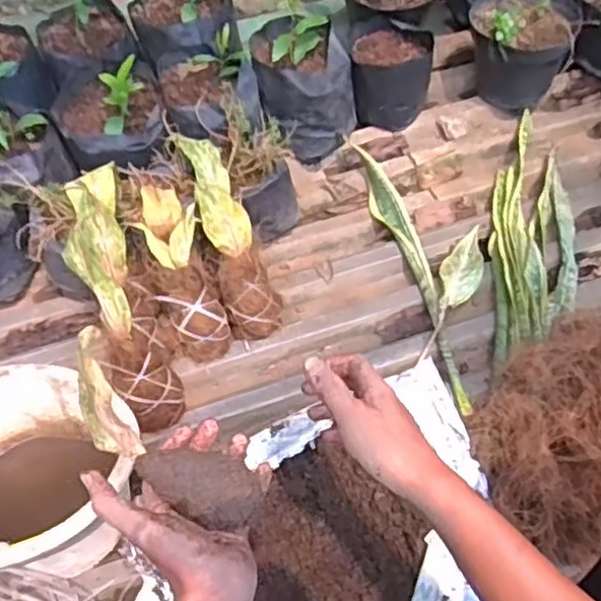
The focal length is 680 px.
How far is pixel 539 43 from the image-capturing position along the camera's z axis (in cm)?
111.9

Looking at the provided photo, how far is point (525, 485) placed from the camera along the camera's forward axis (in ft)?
2.344

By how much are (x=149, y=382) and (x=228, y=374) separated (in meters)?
0.130

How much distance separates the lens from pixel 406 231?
1.024 m

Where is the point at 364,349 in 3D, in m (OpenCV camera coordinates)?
(0.094, 0.074, 0.964)

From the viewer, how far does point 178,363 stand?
0.941 metres

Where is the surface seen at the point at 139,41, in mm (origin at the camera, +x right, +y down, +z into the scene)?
(-236, -377, 1099)

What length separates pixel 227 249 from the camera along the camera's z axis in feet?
2.988

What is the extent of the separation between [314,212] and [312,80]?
190 mm

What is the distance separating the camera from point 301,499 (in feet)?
2.583

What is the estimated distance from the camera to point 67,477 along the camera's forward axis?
2.852ft

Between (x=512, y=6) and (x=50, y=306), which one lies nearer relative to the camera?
(x=50, y=306)

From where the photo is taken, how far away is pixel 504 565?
16.58 inches

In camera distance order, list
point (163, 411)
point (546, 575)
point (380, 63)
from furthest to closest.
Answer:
point (380, 63)
point (163, 411)
point (546, 575)

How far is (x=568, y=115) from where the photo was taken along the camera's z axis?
3.864 feet

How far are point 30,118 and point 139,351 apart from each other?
1.354 feet

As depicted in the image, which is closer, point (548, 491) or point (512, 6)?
point (548, 491)

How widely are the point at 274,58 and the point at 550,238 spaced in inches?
18.99

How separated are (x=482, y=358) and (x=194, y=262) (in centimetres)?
40.5

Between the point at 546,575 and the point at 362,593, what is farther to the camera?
the point at 362,593

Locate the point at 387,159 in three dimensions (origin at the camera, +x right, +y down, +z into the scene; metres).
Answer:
(0.142, -0.217, 1.129)

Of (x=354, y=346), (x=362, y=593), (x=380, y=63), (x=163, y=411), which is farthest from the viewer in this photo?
(x=380, y=63)

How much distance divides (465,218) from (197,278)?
0.428 m
